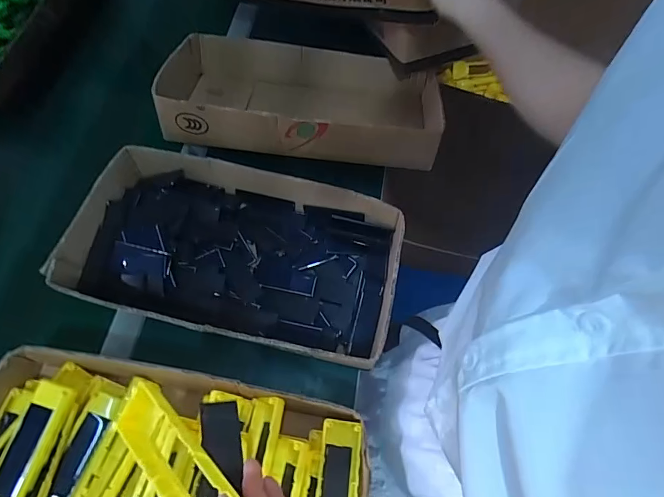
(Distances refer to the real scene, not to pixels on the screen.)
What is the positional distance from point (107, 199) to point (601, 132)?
0.598 meters

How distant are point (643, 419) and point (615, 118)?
160mm

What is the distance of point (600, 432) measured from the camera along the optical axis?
0.611ft

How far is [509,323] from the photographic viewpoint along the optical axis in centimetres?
22.9

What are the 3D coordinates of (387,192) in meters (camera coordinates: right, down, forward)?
(0.133, -0.135, 0.986)

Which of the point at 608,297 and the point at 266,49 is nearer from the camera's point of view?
the point at 608,297

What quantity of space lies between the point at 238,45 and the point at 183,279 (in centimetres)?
43.3

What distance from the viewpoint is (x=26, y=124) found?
84.7 centimetres

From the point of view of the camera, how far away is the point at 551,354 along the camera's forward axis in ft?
0.683

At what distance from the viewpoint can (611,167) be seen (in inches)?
8.75

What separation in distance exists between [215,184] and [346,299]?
264mm

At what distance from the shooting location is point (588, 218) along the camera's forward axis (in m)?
0.220

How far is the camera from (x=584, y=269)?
0.209m

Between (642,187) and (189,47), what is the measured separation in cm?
73.4

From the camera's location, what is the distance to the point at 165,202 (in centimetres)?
59.2

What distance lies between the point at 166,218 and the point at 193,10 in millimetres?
993

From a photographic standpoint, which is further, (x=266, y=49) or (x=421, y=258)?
(x=421, y=258)

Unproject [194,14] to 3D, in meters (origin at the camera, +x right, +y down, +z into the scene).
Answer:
(-0.422, -0.718, 1.266)

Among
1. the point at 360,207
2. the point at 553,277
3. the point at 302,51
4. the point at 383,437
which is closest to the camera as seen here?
the point at 553,277

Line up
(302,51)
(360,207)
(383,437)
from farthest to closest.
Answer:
(302,51) → (360,207) → (383,437)

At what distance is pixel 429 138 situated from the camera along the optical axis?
1.876 feet

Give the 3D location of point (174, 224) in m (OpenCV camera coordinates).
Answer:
(-0.219, -0.033, 0.573)

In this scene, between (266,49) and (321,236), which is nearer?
(321,236)
